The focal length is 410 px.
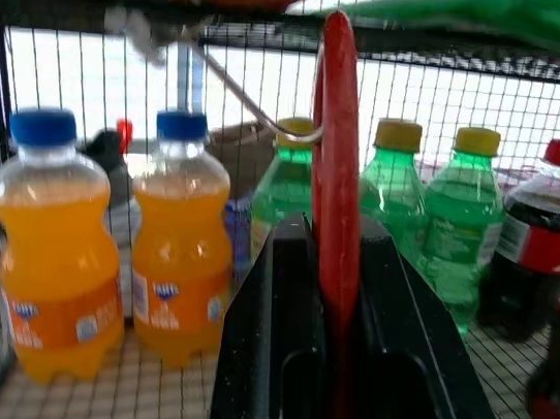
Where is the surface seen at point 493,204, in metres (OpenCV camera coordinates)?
(0.151, -0.003, 0.284)

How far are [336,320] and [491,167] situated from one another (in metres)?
0.274

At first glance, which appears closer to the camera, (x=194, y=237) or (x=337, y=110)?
(x=337, y=110)

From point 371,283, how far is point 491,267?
30.5 centimetres

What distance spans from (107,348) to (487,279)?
286 mm

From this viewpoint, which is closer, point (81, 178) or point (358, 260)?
point (358, 260)

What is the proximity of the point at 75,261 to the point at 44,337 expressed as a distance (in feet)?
0.159

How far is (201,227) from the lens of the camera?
0.239 m

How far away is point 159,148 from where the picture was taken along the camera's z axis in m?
0.233

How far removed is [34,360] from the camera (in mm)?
234

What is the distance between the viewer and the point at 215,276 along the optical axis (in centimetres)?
24.3

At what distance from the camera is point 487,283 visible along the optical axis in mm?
330

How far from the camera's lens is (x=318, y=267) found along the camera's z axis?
0.065 metres

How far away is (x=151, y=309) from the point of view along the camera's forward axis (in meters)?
0.246

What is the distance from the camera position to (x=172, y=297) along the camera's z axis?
0.789 feet

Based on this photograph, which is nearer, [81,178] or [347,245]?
[347,245]

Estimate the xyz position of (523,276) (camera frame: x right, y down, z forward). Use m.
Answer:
(0.183, 0.050, 0.303)

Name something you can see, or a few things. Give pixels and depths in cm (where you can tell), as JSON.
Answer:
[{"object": "opener", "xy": [337, 205], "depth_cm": 6.3}, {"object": "metal hook", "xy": [263, 114]}, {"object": "red-capped cola bottle", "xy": [542, 240], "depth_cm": 28.9}]
